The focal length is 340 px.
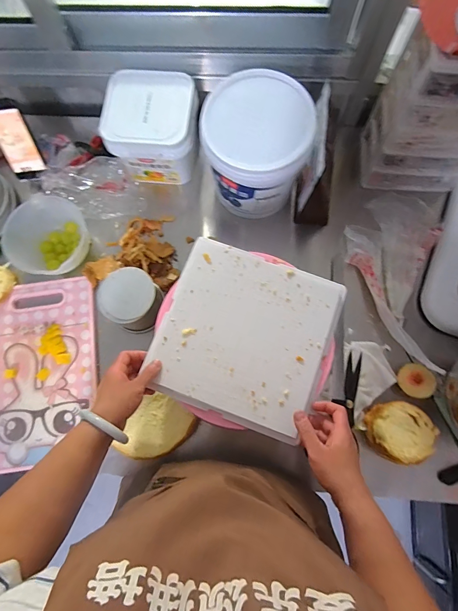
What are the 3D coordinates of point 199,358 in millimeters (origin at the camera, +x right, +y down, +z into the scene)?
(-47, 84, 533)

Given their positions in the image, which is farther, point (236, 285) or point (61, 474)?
point (236, 285)

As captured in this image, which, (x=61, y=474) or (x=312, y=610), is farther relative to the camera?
(x=61, y=474)

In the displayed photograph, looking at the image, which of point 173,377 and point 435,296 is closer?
point 173,377

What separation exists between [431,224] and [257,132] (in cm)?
42.6

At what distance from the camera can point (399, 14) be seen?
0.570 m

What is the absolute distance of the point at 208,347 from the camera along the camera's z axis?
1.760 ft

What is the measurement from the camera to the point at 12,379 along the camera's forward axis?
66.3 centimetres

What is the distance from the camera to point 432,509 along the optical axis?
1120 millimetres

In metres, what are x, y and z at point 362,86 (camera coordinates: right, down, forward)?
(0.281, -0.460, 0.712)

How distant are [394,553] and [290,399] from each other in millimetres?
213

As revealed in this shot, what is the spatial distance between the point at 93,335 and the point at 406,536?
127.8 cm

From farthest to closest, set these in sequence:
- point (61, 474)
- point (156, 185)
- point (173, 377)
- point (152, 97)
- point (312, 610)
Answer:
point (156, 185) → point (152, 97) → point (173, 377) → point (61, 474) → point (312, 610)

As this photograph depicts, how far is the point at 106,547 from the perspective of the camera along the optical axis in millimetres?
281

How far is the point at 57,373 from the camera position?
0.660 meters

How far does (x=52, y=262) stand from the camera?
2.241ft

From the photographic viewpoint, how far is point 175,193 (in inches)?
31.65

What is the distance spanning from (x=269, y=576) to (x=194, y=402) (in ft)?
0.903

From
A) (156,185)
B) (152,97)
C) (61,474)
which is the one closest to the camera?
(61,474)

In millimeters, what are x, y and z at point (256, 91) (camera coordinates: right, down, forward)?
(49, -373, 591)

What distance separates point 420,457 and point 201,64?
0.869 m

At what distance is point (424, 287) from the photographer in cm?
69.8

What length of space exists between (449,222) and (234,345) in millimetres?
533
